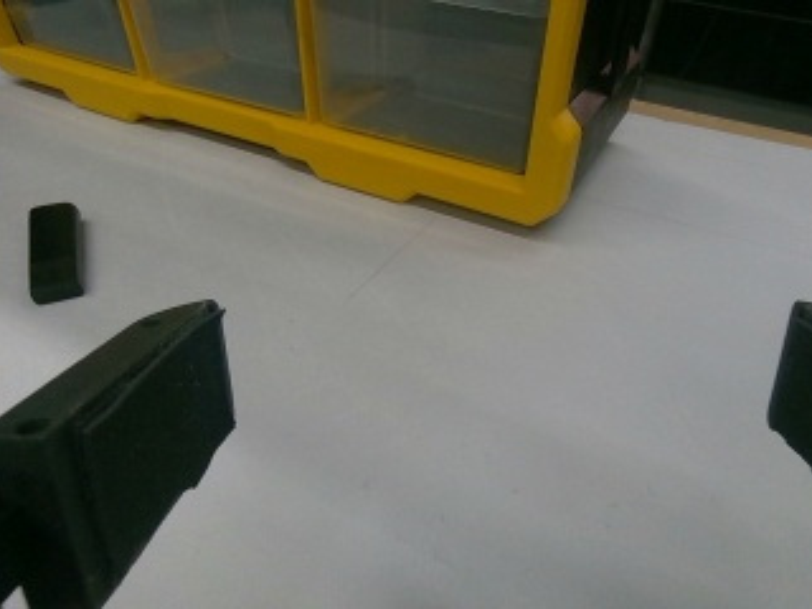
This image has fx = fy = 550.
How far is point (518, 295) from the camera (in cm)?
22.2
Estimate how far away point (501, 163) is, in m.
0.25
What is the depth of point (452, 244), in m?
0.25
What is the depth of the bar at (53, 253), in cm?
20.8
